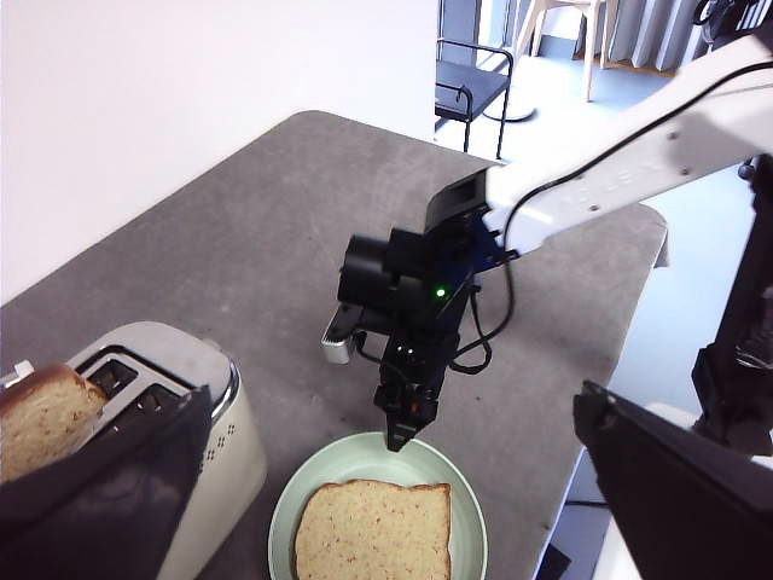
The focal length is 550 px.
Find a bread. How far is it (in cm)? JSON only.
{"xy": [375, 531], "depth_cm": 53.8}
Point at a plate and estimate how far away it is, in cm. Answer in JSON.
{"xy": [358, 456], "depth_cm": 58.2}
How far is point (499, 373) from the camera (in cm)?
68.5
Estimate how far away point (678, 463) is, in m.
0.08
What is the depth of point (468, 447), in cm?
61.5
